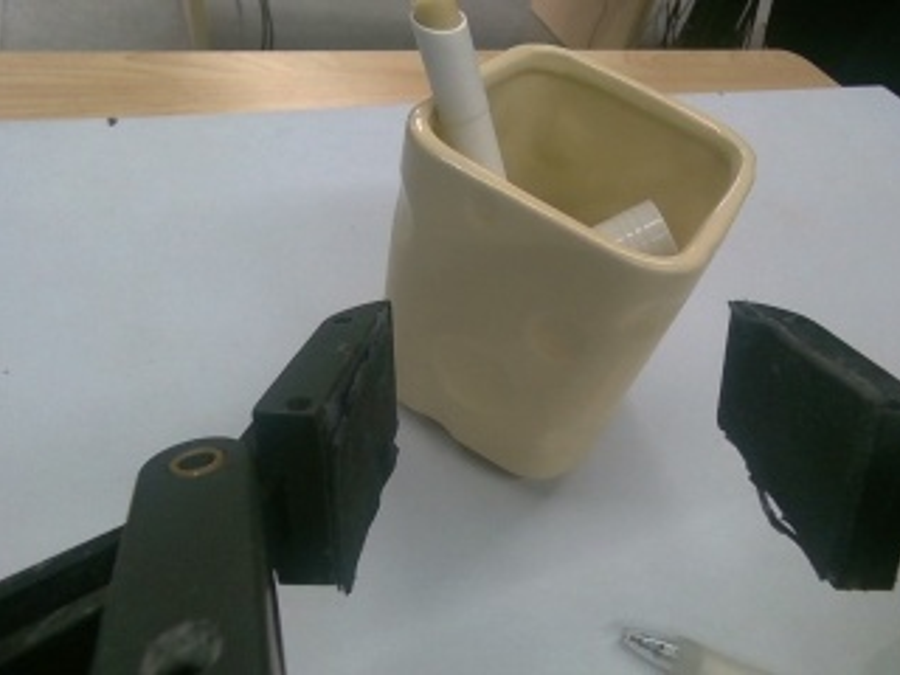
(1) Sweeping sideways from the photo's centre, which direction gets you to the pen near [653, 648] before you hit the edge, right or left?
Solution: Right
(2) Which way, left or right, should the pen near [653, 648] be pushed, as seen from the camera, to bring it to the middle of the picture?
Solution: Left
